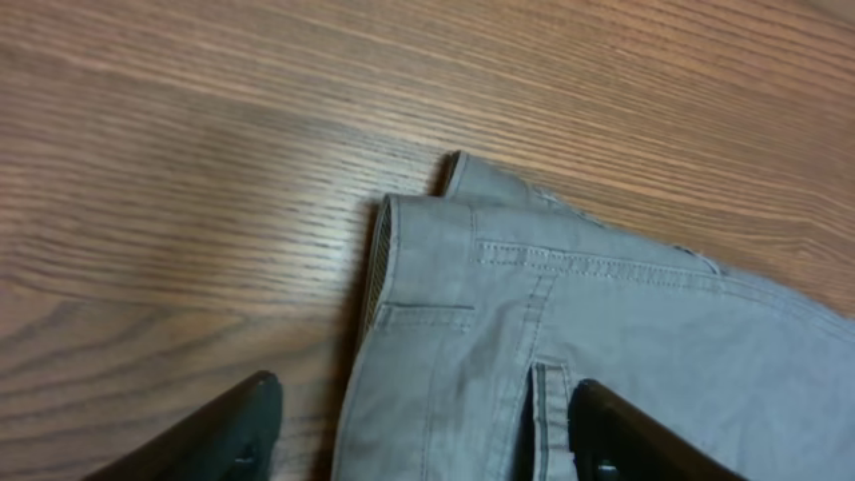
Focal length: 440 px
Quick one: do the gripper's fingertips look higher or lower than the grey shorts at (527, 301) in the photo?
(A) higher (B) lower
(B) lower
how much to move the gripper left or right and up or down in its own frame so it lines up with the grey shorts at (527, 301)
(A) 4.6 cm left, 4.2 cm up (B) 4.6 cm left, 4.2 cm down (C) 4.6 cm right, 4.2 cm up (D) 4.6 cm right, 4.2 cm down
(D) 4.6 cm right, 4.2 cm down
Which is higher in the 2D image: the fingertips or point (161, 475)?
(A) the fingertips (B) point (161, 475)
(A) the fingertips
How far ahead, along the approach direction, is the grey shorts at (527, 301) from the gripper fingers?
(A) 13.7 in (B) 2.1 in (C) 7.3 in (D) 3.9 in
(D) 3.9 in
